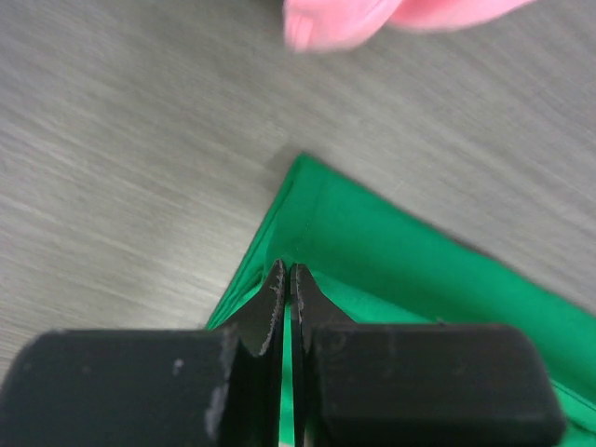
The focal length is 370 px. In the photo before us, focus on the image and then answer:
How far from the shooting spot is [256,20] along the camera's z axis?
0.178 m

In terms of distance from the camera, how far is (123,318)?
222mm

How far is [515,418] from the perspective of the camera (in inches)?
1.16

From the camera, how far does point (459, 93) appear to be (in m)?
0.206

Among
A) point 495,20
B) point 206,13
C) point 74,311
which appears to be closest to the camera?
point 206,13

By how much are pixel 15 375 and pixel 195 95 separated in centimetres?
17.5

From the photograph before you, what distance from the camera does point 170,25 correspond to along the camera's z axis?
173 millimetres

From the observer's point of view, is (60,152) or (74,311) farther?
(74,311)

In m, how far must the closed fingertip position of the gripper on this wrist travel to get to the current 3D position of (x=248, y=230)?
0.072

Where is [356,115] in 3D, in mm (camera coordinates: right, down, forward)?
(32, -60, 201)

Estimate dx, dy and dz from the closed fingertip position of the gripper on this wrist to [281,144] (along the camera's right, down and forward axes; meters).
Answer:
(-0.006, -0.062, 0.052)

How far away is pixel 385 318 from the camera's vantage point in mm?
242

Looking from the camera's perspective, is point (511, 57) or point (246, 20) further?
point (511, 57)

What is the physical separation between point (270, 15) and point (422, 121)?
0.100 meters

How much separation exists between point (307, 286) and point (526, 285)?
0.218m

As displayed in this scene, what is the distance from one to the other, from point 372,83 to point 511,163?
0.105 meters

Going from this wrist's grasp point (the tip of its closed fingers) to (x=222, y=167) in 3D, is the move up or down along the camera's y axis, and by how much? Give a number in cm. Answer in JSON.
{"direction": "up", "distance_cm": 5.0}

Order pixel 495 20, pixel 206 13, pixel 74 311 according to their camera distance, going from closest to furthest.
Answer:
pixel 206 13
pixel 495 20
pixel 74 311

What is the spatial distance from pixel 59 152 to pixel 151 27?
0.256 ft

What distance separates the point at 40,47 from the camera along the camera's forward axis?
0.551 feet

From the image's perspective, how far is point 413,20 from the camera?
5.84 inches

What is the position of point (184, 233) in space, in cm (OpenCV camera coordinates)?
(-6.5, 0.4, 21.0)

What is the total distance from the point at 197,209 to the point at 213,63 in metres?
0.077

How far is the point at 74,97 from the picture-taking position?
17.7 centimetres

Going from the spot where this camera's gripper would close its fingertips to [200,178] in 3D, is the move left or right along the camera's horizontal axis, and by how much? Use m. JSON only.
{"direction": "left", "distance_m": 0.050}

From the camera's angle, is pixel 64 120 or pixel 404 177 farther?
pixel 404 177

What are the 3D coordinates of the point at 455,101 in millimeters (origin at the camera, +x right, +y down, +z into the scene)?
(89, -71, 207)
